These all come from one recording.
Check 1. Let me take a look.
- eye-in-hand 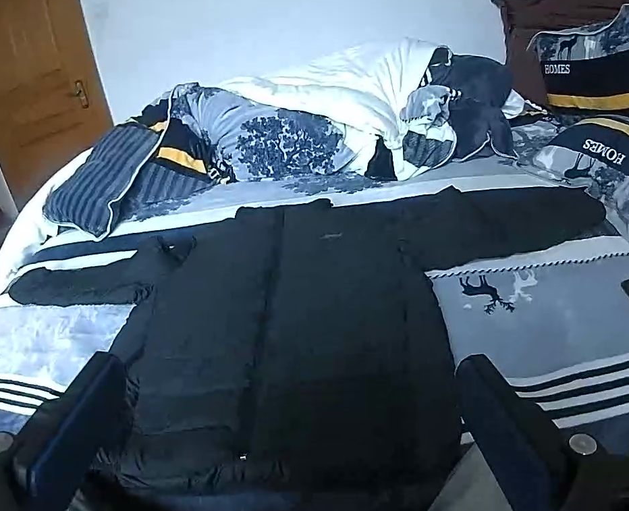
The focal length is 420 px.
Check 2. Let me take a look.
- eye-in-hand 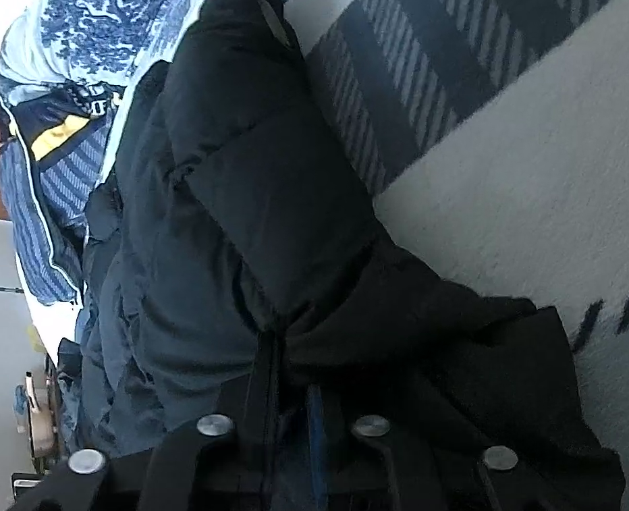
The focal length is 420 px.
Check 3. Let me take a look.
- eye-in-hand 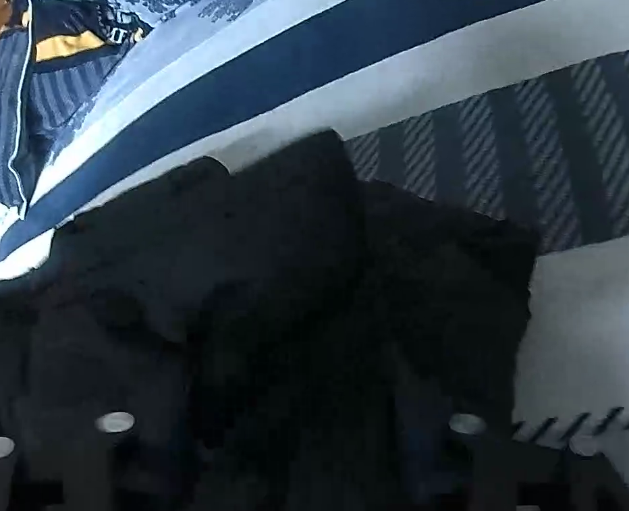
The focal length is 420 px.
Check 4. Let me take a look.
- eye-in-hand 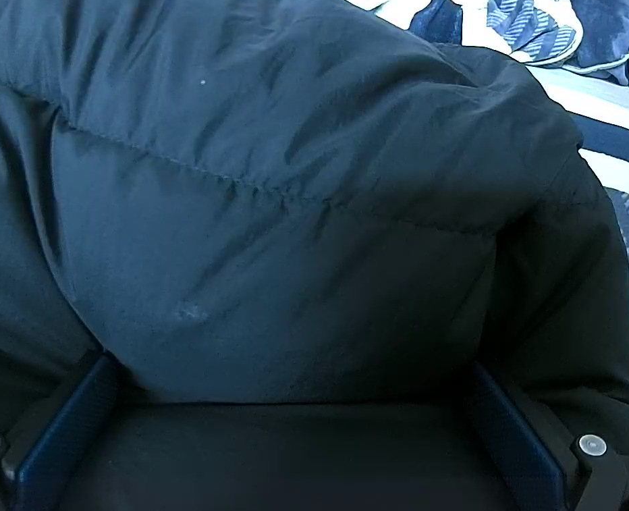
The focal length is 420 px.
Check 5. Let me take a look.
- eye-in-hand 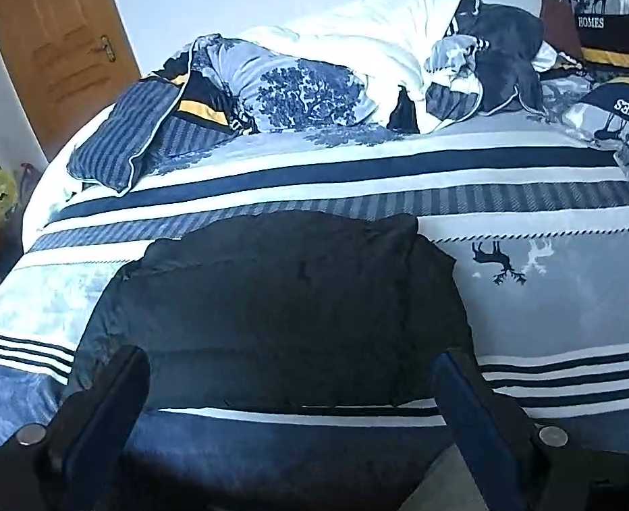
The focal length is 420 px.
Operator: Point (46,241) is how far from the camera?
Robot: about 101.3 centimeters
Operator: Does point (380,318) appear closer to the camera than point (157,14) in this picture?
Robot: yes
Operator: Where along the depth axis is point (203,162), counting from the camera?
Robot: about 114.7 centimeters
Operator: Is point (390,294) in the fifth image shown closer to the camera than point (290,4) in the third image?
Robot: no
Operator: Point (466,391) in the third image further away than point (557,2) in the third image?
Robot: no
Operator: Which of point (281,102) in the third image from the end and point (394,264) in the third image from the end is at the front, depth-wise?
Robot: point (394,264) in the third image from the end
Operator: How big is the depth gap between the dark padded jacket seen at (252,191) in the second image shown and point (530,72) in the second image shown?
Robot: about 3.0 centimeters
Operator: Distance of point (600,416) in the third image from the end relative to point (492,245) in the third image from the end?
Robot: about 8.0 centimeters
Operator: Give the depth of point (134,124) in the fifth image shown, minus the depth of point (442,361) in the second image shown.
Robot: 105.1 centimeters
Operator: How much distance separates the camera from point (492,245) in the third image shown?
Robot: about 14.6 centimeters
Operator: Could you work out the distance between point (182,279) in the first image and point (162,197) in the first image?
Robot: about 58.0 centimeters
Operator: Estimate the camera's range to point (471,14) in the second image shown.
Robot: about 11.8 centimeters
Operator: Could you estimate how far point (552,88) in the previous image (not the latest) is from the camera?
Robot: about 39.5 centimeters
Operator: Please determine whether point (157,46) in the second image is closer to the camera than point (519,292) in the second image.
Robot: no
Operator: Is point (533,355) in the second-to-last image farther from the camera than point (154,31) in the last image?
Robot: no
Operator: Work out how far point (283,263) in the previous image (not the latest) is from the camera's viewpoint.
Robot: about 8.7 centimeters
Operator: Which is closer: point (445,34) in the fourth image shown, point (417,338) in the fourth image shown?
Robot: point (417,338) in the fourth image shown
